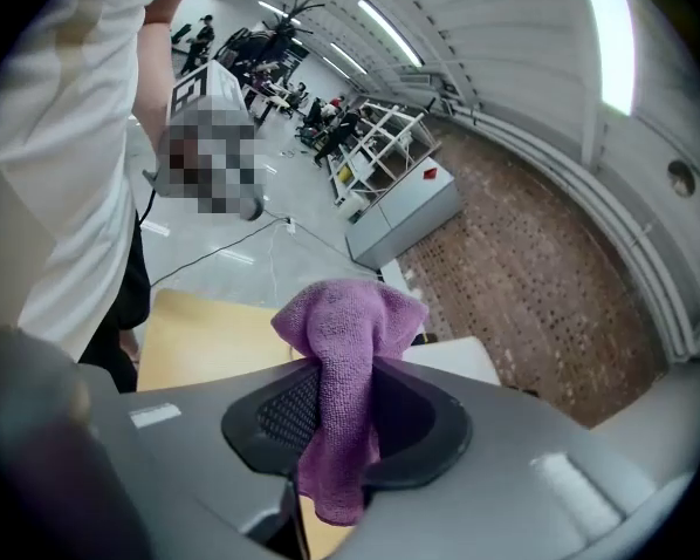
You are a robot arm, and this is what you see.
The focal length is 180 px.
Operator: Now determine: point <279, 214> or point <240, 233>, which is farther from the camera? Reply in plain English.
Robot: The more distant is point <279, 214>.
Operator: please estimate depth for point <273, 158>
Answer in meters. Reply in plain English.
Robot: 2.28 m.
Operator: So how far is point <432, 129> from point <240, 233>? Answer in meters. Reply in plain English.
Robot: I get 3.59 m.
